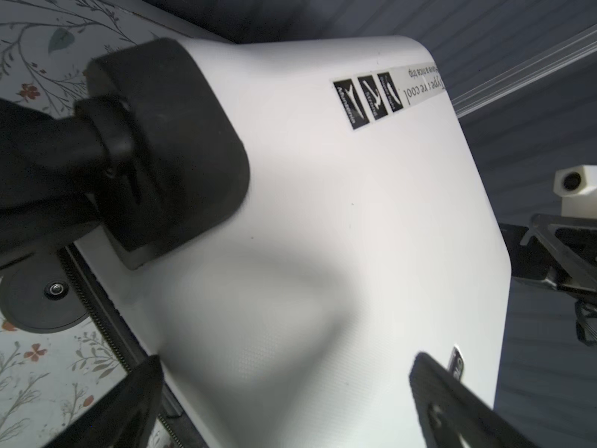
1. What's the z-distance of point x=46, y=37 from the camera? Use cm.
23.0cm
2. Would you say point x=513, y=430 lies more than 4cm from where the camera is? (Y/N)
Y
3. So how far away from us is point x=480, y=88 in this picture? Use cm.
65.1cm
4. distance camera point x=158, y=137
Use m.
0.078m
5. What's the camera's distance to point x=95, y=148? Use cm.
7.2cm
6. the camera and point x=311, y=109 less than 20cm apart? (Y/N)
Y
